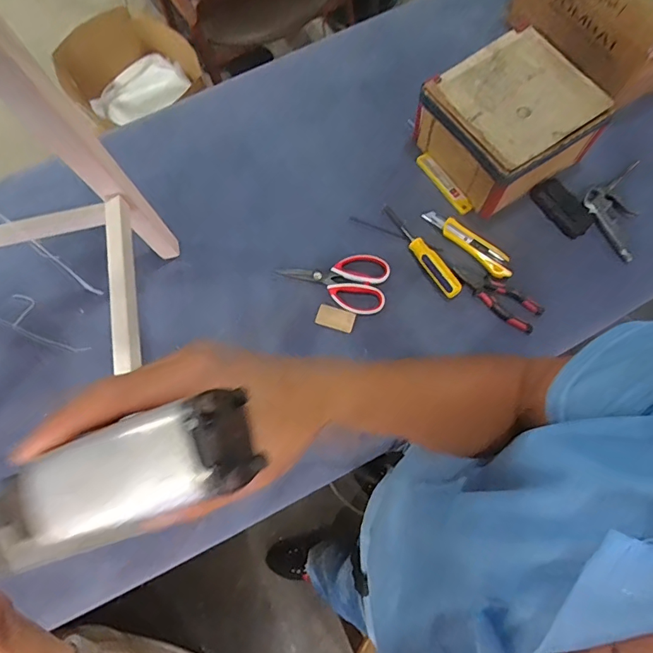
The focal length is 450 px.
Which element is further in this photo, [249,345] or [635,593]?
[249,345]

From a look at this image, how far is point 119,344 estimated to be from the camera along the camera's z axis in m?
0.538

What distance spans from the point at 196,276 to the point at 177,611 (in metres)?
1.055

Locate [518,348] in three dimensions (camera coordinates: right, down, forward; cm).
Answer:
(30.3, 3.4, 71.5)

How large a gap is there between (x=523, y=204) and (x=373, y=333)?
34.4 cm

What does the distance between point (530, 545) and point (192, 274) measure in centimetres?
67.7

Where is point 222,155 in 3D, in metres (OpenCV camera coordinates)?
(-0.198, -0.326, 0.862)

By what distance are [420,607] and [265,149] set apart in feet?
2.521

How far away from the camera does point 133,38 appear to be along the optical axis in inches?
57.47

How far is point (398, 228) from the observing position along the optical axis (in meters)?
0.790

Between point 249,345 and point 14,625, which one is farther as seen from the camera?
point 249,345

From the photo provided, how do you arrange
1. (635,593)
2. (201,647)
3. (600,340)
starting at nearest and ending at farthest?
(635,593) < (600,340) < (201,647)

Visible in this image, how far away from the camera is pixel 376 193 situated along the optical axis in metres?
0.805

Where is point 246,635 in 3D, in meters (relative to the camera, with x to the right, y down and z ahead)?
(-0.229, 0.885, 1.295)

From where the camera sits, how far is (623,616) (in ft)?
0.600

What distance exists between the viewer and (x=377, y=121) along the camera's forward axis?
2.891ft

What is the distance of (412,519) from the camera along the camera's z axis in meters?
0.407

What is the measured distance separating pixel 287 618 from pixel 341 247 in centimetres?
109.3

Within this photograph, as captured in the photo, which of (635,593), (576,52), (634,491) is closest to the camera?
(635,593)

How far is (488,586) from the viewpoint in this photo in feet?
0.895

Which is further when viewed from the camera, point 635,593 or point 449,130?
point 449,130

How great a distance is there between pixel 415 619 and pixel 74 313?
698 millimetres

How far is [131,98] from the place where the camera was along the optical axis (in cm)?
148.2
